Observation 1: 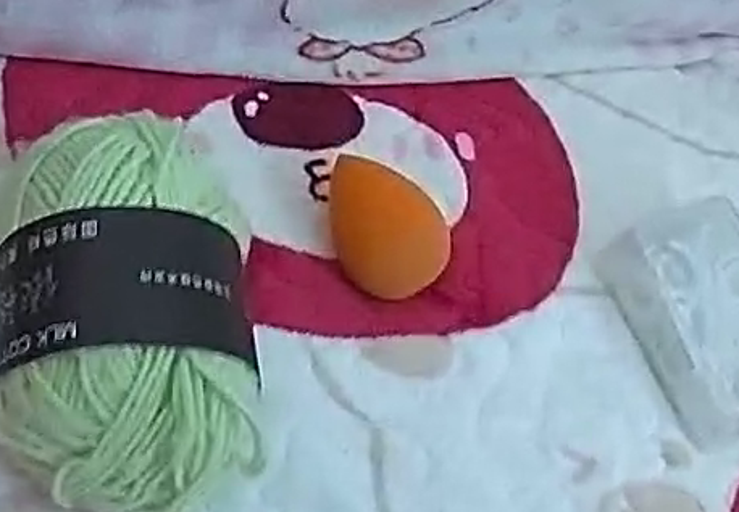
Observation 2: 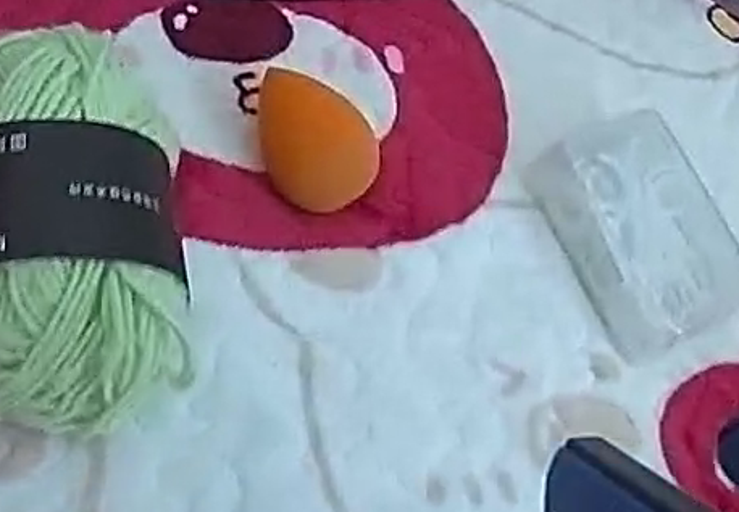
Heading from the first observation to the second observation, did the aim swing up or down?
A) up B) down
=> B
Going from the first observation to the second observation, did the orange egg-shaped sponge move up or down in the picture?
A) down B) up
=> B
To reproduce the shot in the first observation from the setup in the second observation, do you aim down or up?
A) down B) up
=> B
